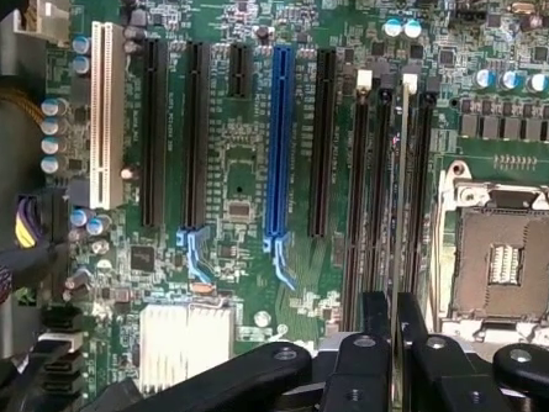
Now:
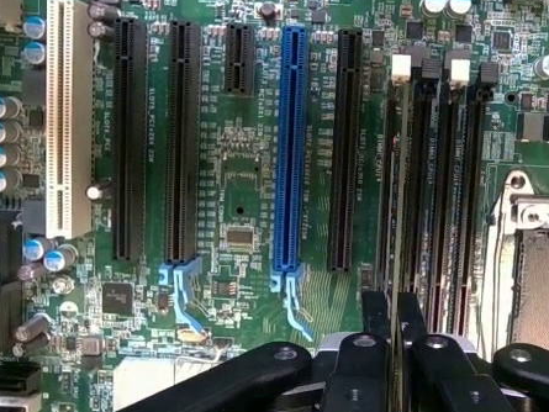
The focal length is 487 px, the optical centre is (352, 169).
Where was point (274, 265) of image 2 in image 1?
[266, 232]
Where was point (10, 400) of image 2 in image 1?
[59, 335]
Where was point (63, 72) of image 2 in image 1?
[104, 80]
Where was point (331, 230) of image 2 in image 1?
[311, 205]
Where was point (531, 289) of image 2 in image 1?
[468, 254]
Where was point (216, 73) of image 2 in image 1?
[221, 81]
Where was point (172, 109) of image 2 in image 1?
[187, 109]
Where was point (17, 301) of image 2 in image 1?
[64, 259]
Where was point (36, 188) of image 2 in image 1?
[79, 170]
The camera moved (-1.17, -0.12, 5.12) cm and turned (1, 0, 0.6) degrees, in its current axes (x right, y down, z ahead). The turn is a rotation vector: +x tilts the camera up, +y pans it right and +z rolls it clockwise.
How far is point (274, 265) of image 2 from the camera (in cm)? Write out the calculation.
Same point in image 1: (266, 232)
Lens distortion: small
Corrected for the turn = (266, 232) rotated by (-1, 0, -0.6) degrees = (267, 242)
Parallax in y = 242 − 265 = -23 px
Pixels from centre = 242 − 169 = 73 px
Depth = (focal length × move down − pixels from centre × move ahead) ÷ parallax = (487 × (-0.12) − 73 × 5.12) ÷ (-23) = (-58.44 − 373.76) ÷ (-23) = -432.2 ÷ (-23) = 18.8 cm
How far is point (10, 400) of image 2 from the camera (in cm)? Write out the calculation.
Same point in image 1: (59, 335)
Lens distortion: small
Corrected for the turn = (59, 335) rotated by (-1, 0, -0.6) degrees = (59, 348)
Parallax in y = 348 − 400 = -52 px
Pixels from centre = 348 − 169 = 179 px
Depth = (focal length × move down − pixels from centre × move ahead) ÷ parallax = (487 × (-0.12) − 179 × 5.12) ÷ (-52) = (-58.44 − 916.48) ÷ (-52) = -974.92 ÷ (-52) = 18.7 cm
